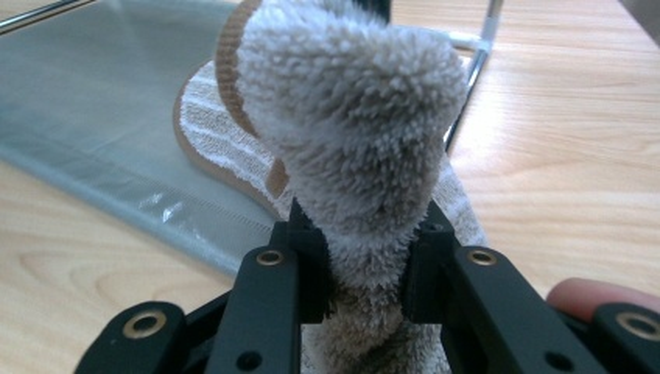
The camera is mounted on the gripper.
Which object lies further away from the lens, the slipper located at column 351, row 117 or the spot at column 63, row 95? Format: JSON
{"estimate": "spot at column 63, row 95"}
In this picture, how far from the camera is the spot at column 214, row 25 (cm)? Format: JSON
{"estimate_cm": 35.1}
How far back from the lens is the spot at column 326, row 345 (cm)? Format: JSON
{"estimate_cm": 9.0}
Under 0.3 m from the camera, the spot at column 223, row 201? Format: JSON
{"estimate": true}
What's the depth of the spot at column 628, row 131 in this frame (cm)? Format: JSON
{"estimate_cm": 20.2}
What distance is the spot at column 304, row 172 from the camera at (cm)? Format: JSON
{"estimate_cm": 7.1}
